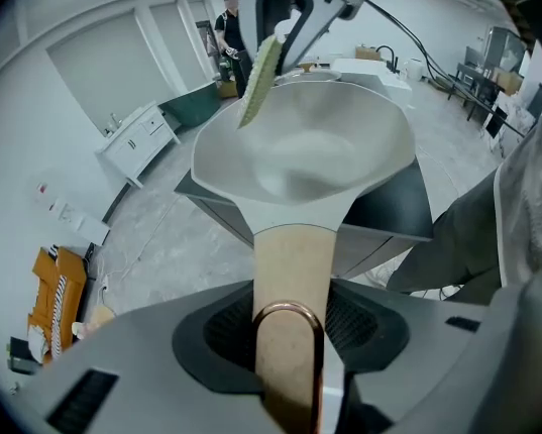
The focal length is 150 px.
### How much distance separates the camera from the scrubber near column 259, row 82? Answer in a sentence.
It's about 0.11 m away.

### Along the viewing direction, how far away is pixel column 171, row 206? Tell me briefly.
Around 1.53 m.

### quick check: pixel column 177, row 266 or pixel column 322, row 72 closer to cam? Answer in a sentence.
It's pixel column 322, row 72.

